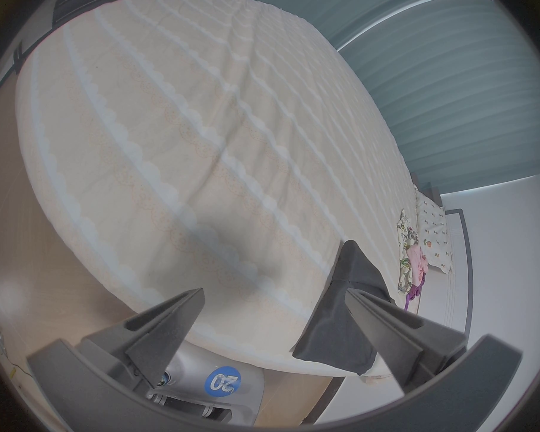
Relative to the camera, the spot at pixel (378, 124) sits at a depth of 65 centimeters.
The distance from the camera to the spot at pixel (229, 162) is 16 centimeters.
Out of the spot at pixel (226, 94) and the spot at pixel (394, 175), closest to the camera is the spot at pixel (226, 94).
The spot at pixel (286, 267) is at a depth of 18 centimeters.
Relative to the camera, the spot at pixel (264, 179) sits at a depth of 19 centimeters.
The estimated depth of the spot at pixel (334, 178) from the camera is 28 centimeters.
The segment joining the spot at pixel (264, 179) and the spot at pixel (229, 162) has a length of 5 centimeters.
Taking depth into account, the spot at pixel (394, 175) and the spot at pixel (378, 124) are 30 centimeters apart.
